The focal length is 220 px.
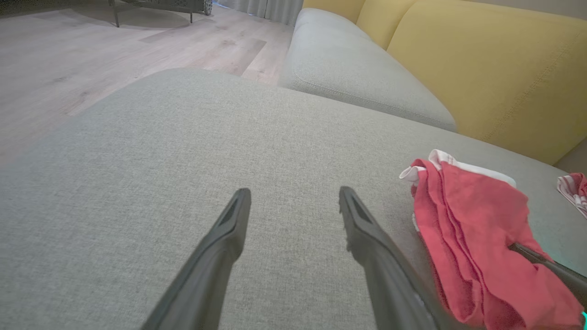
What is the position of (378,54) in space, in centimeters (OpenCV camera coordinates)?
(38.6, -54.8, 100.5)

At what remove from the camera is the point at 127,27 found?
156.1 centimetres

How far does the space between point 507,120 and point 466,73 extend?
0.798ft

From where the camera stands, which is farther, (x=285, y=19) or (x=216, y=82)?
(x=285, y=19)

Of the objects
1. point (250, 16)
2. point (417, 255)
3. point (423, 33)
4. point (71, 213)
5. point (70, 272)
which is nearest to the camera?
point (70, 272)

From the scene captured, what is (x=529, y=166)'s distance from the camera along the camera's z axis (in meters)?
0.427

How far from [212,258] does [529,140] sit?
90.1cm

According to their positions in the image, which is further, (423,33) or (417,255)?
(423,33)

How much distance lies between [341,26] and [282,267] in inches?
71.07

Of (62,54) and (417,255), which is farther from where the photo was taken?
(62,54)

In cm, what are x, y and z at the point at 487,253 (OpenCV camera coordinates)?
(15.1, 6.1, 16.8)

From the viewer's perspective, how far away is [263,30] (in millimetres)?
2575

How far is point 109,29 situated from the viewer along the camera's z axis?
1460 millimetres

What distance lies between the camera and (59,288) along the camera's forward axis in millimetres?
132

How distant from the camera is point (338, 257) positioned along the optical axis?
18.5cm

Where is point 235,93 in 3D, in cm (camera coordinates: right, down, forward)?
(-9.3, -13.1, 35.9)

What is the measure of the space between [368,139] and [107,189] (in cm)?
31.2

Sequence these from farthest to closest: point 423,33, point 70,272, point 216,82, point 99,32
point 99,32 > point 423,33 > point 216,82 > point 70,272

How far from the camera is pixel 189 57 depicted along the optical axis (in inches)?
56.21

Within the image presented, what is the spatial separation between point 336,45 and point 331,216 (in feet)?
3.033

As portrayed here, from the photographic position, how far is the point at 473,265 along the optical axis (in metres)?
0.156

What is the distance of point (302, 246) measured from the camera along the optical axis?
0.185 m

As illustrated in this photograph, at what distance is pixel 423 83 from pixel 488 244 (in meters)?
1.012
